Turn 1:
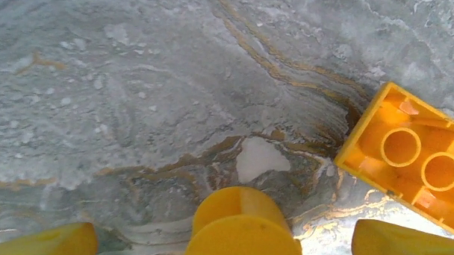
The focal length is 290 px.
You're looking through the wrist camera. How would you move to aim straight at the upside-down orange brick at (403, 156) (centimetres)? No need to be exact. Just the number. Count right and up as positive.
(+6, +2)
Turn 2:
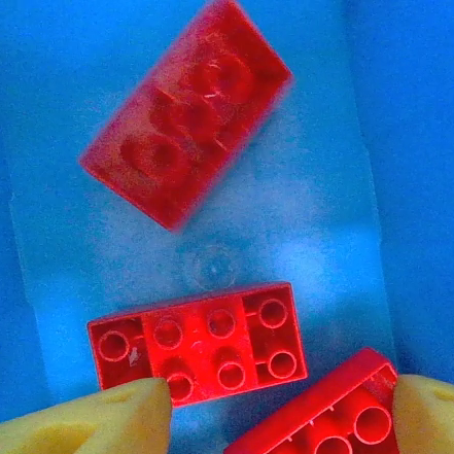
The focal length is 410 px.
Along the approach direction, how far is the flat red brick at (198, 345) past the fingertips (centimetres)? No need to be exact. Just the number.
3
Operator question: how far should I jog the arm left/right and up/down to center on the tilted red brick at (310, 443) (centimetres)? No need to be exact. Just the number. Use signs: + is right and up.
(+1, -4)
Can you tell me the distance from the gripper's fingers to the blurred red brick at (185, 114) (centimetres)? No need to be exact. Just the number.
9
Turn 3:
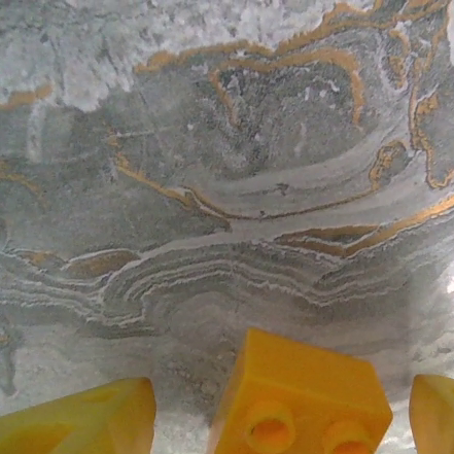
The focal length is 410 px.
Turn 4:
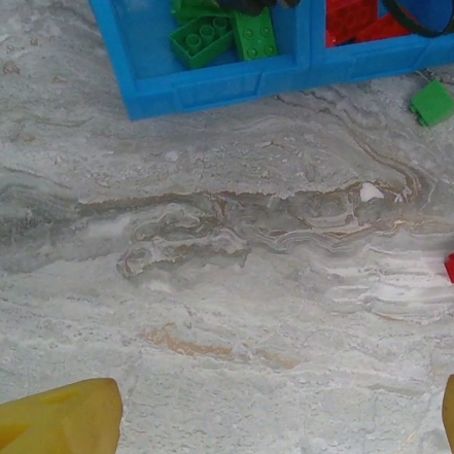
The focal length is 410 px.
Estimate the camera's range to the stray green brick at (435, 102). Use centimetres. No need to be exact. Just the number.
38
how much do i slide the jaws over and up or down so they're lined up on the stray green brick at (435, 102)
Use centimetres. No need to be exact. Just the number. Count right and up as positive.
(+15, +3)
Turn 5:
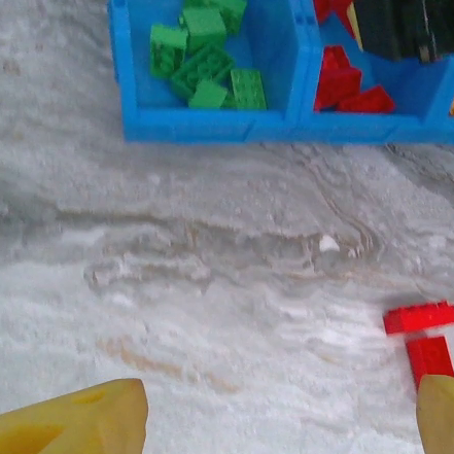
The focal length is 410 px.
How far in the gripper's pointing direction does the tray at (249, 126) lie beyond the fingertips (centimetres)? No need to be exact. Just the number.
31
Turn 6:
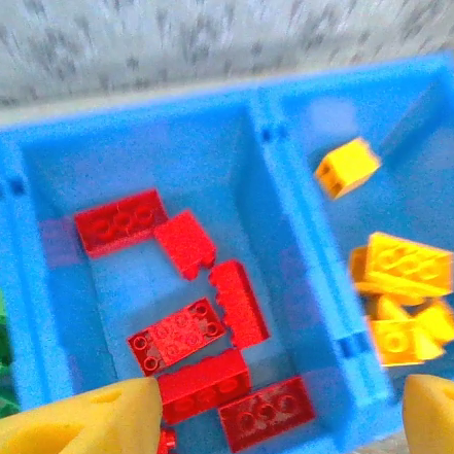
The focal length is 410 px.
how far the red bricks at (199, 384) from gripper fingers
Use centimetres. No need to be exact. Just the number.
19
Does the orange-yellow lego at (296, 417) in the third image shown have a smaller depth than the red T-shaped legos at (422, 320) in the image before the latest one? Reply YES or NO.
YES
